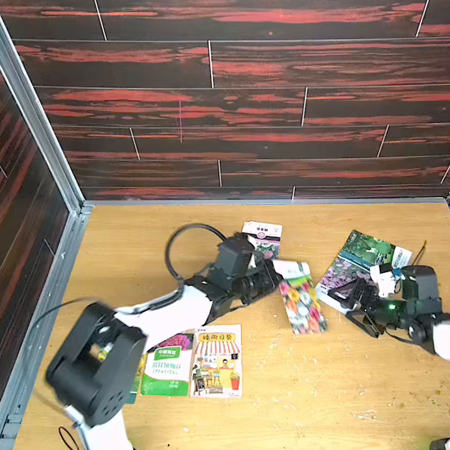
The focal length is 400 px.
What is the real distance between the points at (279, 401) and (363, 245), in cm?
49.7
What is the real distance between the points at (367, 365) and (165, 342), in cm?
47.1
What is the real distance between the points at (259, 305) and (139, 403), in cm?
35.7
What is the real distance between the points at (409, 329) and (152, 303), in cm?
45.4
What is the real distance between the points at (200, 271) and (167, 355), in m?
0.28
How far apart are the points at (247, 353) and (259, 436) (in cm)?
17.6
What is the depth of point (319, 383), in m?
0.88
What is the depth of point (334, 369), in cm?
90.3
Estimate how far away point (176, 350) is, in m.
0.93
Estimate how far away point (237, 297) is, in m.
0.77
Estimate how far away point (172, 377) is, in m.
0.88
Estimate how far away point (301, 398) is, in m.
0.86
